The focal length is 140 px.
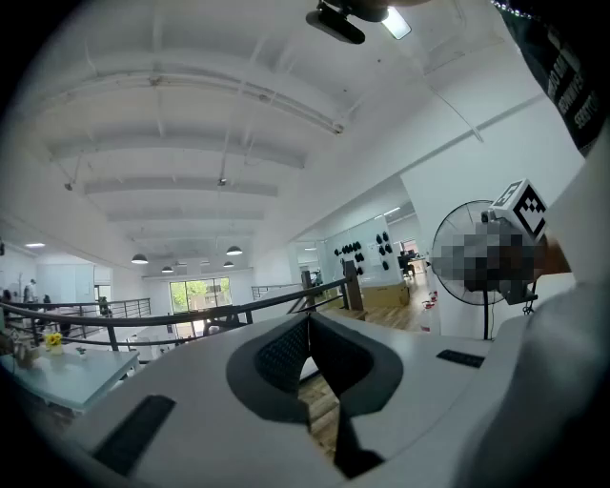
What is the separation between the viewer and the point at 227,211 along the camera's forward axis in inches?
174.58

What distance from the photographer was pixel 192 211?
380.6 cm

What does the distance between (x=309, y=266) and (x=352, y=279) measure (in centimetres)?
303.7

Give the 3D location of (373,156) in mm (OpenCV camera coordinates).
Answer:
(912, -1177, 1687)

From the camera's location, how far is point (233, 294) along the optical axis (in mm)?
5584

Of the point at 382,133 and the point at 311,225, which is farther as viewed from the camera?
the point at 311,225

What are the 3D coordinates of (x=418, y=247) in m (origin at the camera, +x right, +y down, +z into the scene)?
(5.058, 0.198, 5.499)

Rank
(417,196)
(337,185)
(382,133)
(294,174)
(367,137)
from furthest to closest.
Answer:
(294,174)
(337,185)
(367,137)
(382,133)
(417,196)

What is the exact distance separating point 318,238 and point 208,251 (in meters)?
4.74

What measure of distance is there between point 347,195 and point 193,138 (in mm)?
2777

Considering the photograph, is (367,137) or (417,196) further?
(367,137)

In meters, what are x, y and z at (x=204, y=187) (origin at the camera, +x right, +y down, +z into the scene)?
(-2.501, -1.373, 2.984)

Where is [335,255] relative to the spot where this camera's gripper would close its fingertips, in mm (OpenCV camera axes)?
(1031, 400, 4822)

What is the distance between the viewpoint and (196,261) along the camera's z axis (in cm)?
523.9

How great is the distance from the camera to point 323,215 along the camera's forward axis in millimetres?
2639

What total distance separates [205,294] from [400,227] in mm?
9413

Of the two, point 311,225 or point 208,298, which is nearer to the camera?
point 311,225

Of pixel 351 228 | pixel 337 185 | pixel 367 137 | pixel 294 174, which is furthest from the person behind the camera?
pixel 351 228

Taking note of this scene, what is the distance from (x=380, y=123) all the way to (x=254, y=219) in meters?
4.63

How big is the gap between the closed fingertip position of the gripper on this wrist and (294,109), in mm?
2458

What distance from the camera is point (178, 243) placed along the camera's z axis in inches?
189.91

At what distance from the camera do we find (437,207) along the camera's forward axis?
117.5cm

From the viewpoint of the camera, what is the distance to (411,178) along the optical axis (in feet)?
4.49

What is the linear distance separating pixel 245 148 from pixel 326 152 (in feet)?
4.97

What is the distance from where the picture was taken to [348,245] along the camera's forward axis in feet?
14.77

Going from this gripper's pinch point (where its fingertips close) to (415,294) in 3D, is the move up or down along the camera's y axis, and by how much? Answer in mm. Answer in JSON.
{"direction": "down", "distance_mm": 1337}

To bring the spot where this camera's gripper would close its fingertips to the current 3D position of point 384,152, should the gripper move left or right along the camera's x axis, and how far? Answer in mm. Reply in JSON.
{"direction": "right", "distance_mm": 999}
